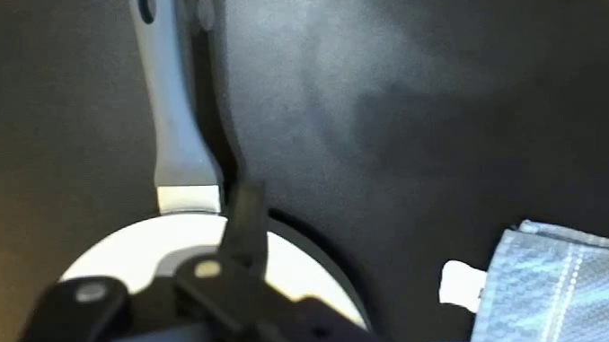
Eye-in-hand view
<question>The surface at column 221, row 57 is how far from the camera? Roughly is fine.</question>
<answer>53 centimeters</answer>
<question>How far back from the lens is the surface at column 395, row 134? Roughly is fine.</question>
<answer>52 centimeters</answer>
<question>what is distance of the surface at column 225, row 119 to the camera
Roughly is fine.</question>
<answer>54 centimeters</answer>
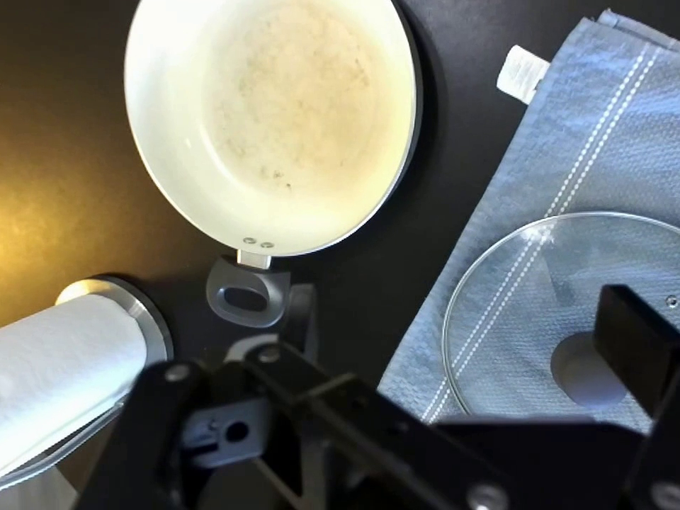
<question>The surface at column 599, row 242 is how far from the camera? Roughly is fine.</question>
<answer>44 centimeters</answer>
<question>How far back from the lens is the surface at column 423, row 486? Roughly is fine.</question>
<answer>7 centimeters</answer>
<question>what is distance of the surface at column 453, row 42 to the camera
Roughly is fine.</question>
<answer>44 centimeters</answer>
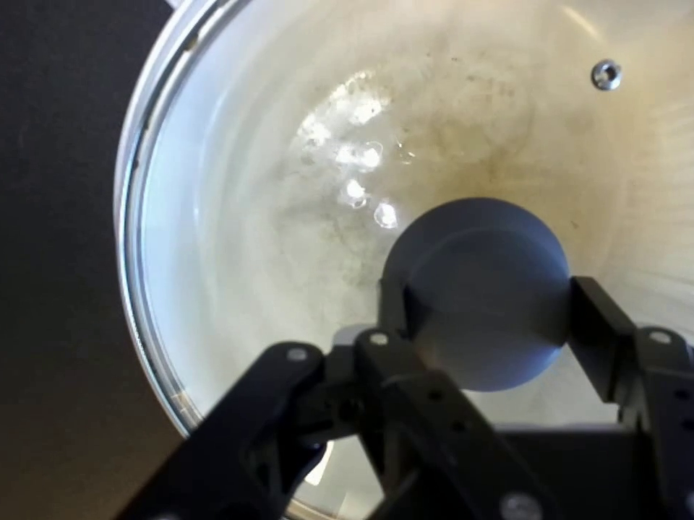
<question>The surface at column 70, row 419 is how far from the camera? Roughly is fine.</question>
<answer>33 centimeters</answer>
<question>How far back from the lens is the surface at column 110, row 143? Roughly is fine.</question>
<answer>29 centimeters</answer>
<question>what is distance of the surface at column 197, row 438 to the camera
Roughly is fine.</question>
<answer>9 centimeters</answer>
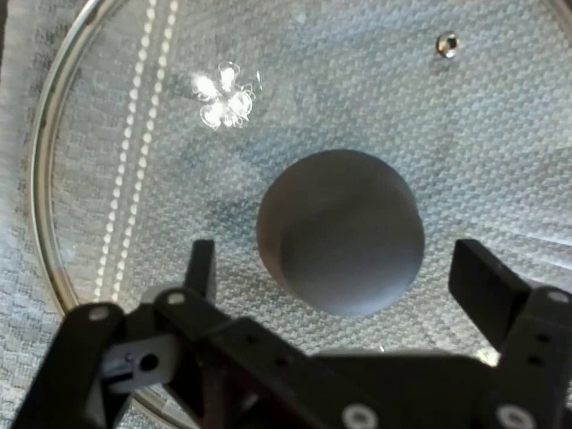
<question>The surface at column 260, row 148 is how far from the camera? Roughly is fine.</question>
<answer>20 centimeters</answer>
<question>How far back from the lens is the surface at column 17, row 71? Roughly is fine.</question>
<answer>18 centimeters</answer>
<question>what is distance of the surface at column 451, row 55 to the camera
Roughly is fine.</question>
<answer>20 centimeters</answer>
